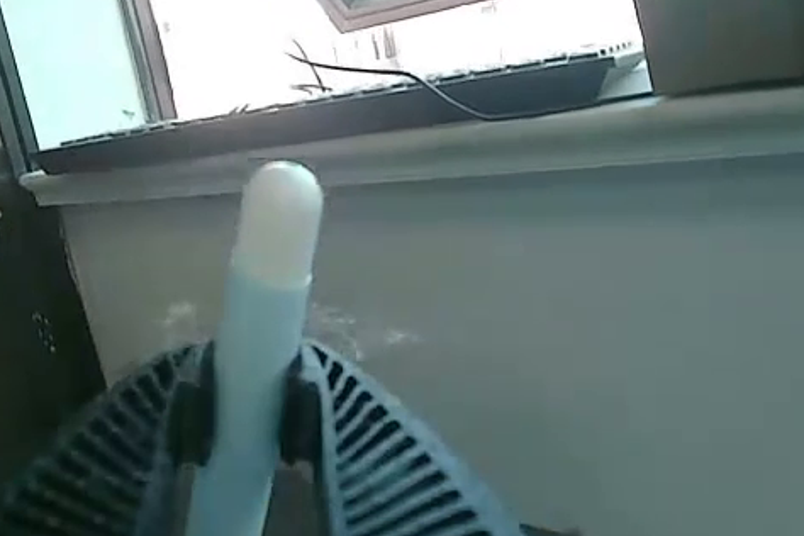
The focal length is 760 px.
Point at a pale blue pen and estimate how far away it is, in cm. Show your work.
Pixel: (255, 297)
Opposite edges: (214, 386), (282, 399)
Span in the image = √((282 - 214)² + (399 - 386)²) = 69 px
True span ≈ 1.1 cm
Depth = focal length · true span / span in the image = 760 · 1.1 / 69 = 12.1 cm
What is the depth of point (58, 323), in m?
0.788
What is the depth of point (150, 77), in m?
0.914
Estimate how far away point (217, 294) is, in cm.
64.6
